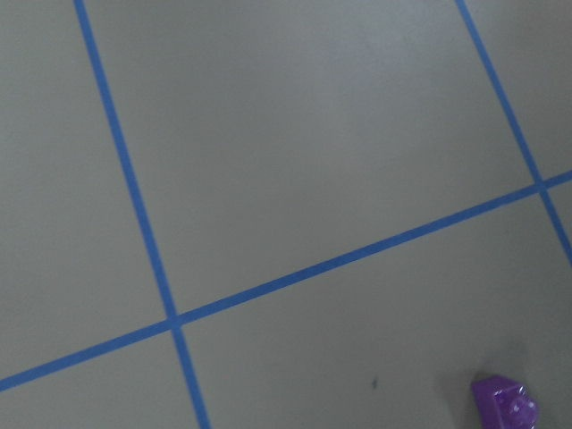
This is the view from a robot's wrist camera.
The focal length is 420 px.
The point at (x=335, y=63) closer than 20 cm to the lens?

no

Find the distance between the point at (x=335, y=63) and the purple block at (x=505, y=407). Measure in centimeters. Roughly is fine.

37 cm

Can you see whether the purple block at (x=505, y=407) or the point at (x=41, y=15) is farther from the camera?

the point at (x=41, y=15)

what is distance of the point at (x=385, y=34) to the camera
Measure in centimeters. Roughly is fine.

46 cm

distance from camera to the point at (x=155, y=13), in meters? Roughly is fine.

0.44 m

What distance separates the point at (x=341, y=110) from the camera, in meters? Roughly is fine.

0.44 m

